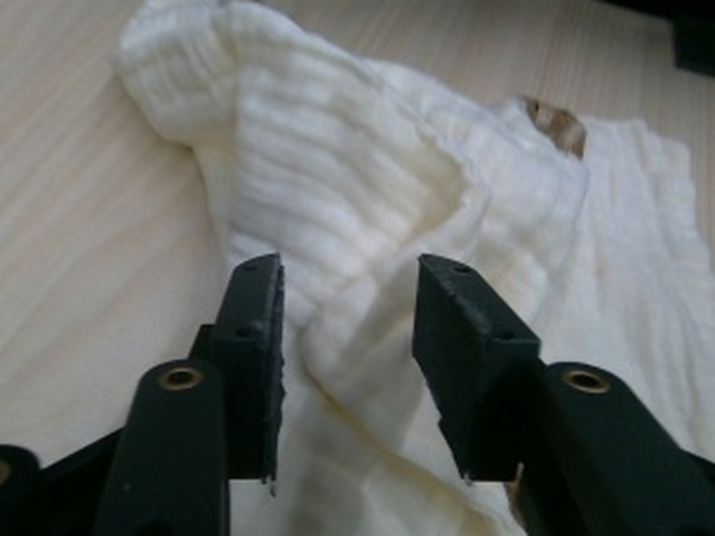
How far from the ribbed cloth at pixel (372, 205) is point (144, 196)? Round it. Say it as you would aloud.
eight centimetres
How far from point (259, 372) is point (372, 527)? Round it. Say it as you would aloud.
six centimetres
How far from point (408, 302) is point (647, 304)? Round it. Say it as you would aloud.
nine centimetres
